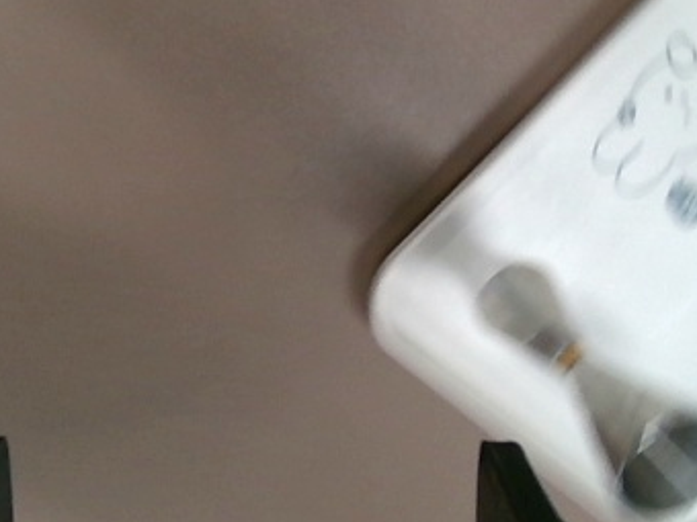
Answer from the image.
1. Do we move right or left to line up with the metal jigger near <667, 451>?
Right
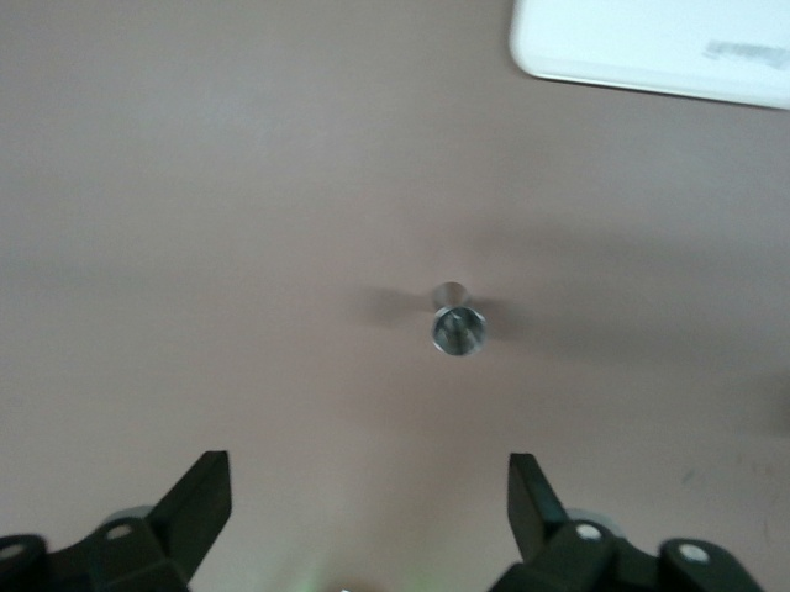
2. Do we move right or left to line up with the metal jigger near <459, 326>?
Right
